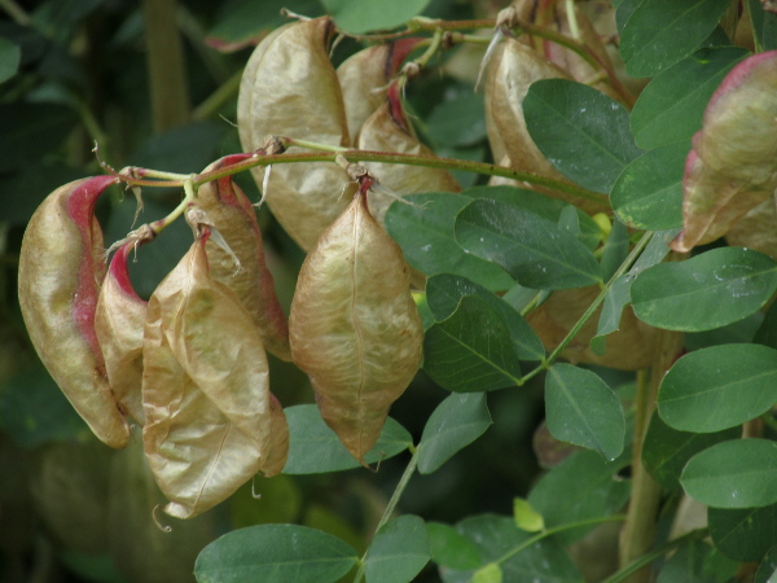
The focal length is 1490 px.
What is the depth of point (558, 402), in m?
0.352
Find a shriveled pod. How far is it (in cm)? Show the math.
Pixel: (205, 391)
Edges: (194, 244), (213, 505)
Apparent size = sqrt((213 - 194)^2 + (505 - 244)^2) = 262 px
Physical size ≈ 5.5 cm
Depth = focal length * physical size / apparent size = 1490 * 5.5 / 262 = 31.3 cm
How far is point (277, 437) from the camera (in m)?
0.321
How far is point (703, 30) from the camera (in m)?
0.348
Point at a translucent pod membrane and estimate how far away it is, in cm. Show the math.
Pixel: (70, 301)
Edges: (57, 189), (106, 443)
Apparent size = sqrt((106 - 57)^2 + (443 - 189)^2) = 259 px
Physical size ≈ 5.8 cm
Depth = focal length * physical size / apparent size = 1490 * 5.8 / 259 = 33.4 cm
